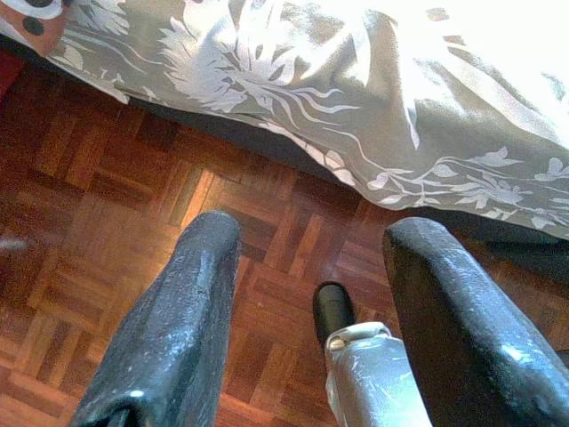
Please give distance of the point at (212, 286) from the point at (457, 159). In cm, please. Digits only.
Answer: 31.7
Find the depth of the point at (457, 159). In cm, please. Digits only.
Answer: 32.6
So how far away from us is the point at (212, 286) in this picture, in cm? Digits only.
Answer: 6.6
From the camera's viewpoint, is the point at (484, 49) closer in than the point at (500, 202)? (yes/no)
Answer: yes
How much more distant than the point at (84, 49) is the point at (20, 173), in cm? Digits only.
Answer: 37.7
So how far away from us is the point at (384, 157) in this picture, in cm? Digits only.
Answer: 35.1
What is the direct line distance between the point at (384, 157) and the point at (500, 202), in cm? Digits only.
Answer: 15.2
